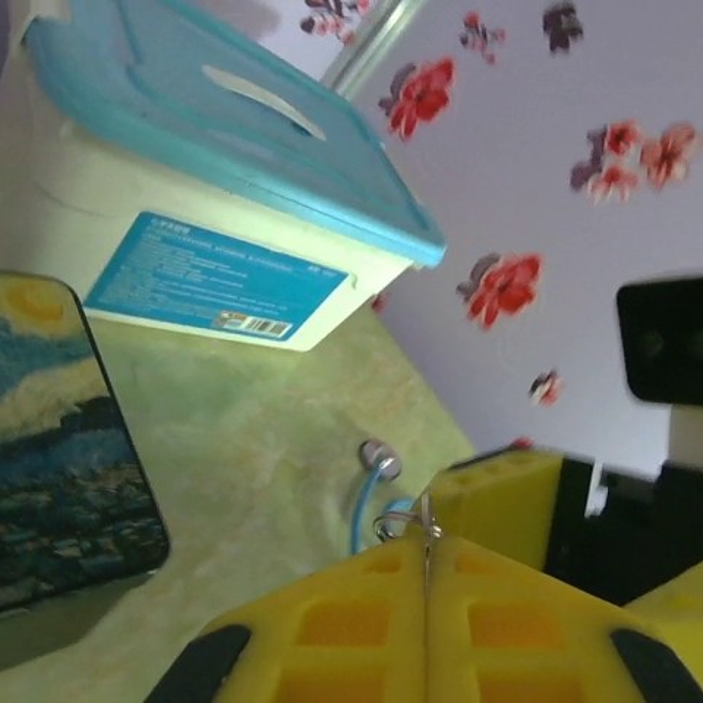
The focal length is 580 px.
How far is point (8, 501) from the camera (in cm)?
23.2
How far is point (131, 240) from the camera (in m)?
0.378
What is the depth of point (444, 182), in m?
0.760
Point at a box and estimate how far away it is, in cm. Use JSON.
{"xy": [175, 175], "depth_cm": 34.0}
